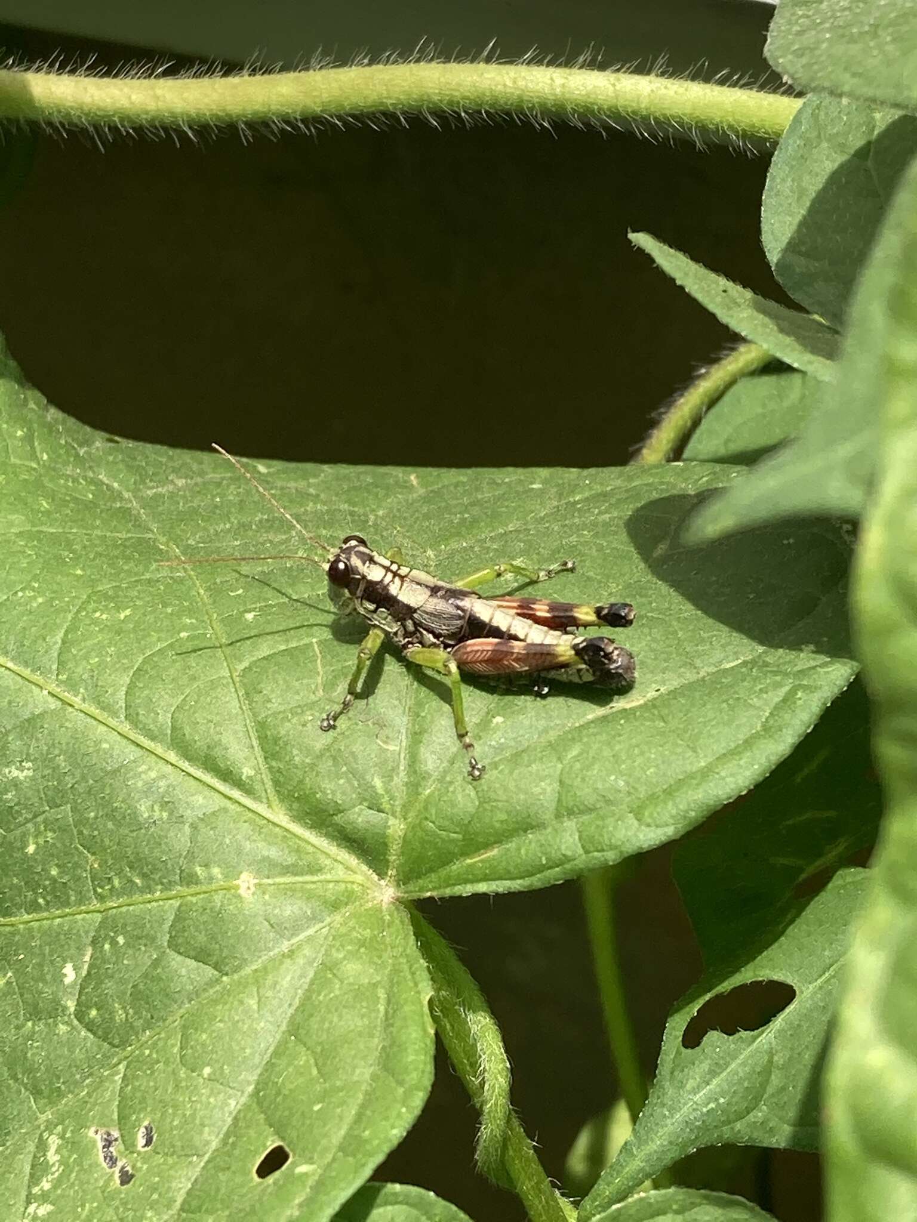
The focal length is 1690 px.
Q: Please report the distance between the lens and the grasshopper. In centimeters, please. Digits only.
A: 14.0
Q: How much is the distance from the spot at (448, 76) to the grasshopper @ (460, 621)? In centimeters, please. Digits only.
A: 4.9
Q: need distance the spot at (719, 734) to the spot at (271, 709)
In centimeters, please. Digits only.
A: 3.4
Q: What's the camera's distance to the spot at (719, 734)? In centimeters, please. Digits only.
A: 11.8
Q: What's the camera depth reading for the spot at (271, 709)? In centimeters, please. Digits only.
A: 12.8
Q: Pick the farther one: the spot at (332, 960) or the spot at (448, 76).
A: spot at (448, 76)
